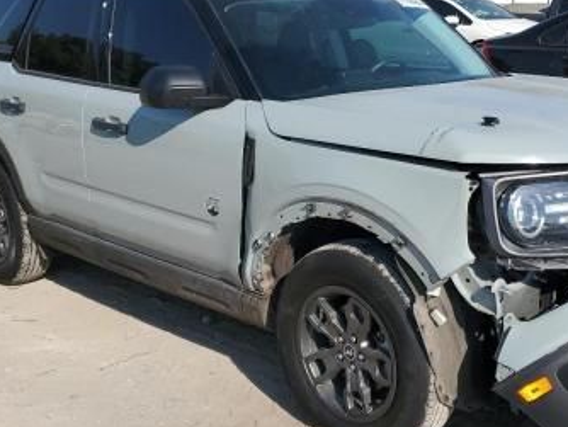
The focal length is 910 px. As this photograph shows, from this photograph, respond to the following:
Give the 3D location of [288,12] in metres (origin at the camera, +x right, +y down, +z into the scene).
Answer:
(0.02, -0.92, 4.21)

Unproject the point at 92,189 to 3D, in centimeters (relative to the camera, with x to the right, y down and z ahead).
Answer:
(-97, -12, 477)

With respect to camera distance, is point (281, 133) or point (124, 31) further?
point (124, 31)

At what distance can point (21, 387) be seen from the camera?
4.45m

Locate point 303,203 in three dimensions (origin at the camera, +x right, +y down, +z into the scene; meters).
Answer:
(0.08, -0.04, 3.54)

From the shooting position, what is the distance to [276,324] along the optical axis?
382 cm

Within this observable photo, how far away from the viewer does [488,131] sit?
9.86ft

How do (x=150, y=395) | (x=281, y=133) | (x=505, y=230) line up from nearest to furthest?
1. (x=505, y=230)
2. (x=281, y=133)
3. (x=150, y=395)

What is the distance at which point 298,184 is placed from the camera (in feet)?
11.6

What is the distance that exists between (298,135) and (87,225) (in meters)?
1.75

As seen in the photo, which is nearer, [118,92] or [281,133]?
[281,133]

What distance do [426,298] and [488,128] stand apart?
0.63 meters

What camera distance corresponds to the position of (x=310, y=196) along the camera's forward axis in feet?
11.5

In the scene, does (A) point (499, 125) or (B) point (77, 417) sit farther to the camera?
(B) point (77, 417)

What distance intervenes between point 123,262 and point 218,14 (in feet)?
4.45

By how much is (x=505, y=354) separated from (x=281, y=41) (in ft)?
6.00

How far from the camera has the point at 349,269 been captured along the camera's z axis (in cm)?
336

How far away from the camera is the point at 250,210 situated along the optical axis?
3795 millimetres

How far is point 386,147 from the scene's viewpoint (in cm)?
321

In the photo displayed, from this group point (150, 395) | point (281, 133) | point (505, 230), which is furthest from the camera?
point (150, 395)

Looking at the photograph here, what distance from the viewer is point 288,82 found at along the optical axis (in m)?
3.87

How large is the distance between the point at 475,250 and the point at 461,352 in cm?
39

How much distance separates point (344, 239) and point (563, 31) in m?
6.76
